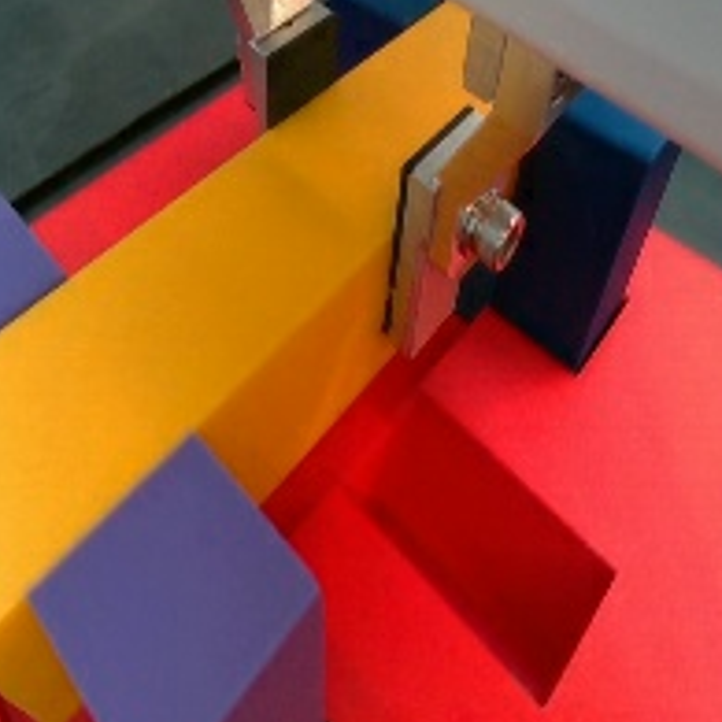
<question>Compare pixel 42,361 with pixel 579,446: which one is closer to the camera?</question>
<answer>Pixel 42,361.</answer>
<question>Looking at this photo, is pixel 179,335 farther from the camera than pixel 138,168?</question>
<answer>Nope.</answer>
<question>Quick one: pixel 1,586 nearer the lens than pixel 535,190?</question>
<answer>Yep.</answer>
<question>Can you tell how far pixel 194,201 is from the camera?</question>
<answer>~11.9 cm.</answer>
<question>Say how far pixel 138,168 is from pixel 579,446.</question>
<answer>~17.2 cm.</answer>
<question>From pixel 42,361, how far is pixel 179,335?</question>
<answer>~2.4 cm.</answer>
